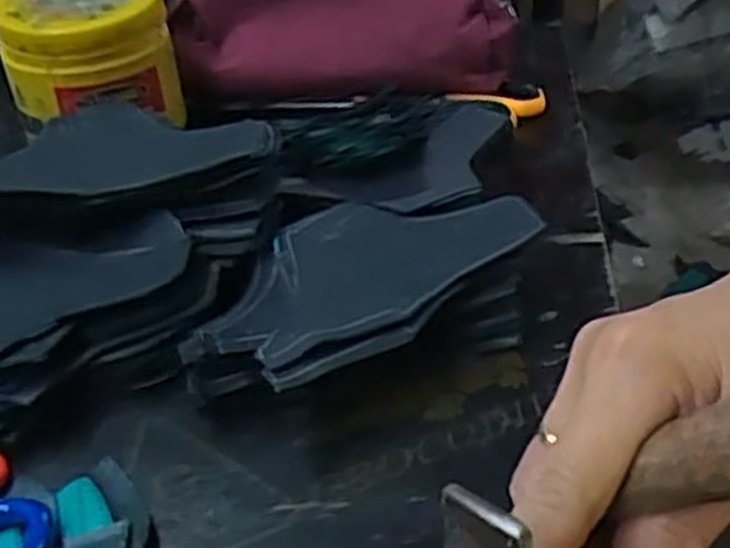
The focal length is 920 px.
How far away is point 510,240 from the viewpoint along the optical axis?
0.419 metres

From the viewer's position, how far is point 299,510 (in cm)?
36.1

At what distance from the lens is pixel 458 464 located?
0.370 metres

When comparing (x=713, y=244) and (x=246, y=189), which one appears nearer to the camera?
(x=246, y=189)

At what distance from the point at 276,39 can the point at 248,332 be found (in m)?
0.287

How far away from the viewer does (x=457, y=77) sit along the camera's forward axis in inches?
24.22

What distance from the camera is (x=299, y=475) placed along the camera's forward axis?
37.6 cm

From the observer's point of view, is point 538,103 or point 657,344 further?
point 538,103

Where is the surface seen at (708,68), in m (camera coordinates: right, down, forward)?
(0.699, -0.418, 1.805)

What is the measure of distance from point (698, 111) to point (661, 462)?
1.833m

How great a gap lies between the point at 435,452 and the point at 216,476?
8.9 centimetres

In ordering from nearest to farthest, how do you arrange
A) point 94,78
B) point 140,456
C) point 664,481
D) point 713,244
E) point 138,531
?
1. point 664,481
2. point 138,531
3. point 140,456
4. point 94,78
5. point 713,244

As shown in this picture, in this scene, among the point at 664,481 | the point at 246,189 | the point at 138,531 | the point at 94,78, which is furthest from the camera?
the point at 94,78

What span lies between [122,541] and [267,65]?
366 mm

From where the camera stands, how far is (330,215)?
17.94 inches

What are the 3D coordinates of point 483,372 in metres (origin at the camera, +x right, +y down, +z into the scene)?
(0.054, 0.045, 0.415)

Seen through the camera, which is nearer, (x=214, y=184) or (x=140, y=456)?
(x=140, y=456)

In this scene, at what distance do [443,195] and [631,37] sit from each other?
1.611 m

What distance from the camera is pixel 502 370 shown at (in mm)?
414

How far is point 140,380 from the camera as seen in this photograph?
1.375 ft

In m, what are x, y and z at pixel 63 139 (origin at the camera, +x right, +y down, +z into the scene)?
(-0.148, -0.067, 0.482)

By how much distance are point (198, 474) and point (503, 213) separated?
0.181 metres

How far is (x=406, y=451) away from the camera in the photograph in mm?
380
